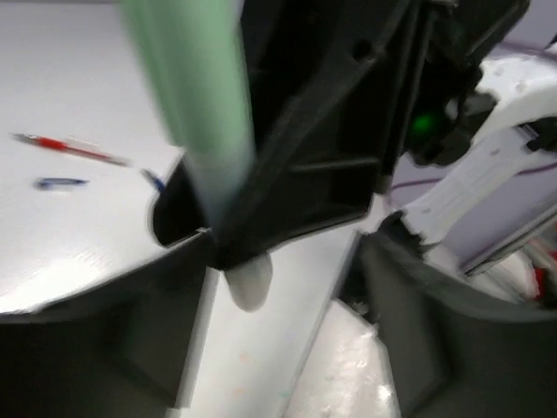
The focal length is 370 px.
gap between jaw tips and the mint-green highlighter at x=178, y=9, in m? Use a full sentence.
The separation between the fingertips and the mint-green highlighter at x=178, y=9 measures 0.095 metres.

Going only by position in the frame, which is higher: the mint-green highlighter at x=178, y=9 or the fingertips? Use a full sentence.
The mint-green highlighter at x=178, y=9 is higher in the frame.

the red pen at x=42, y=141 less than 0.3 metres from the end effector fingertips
No

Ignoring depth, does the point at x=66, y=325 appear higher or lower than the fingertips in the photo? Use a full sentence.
The point at x=66, y=325 is lower in the photo.

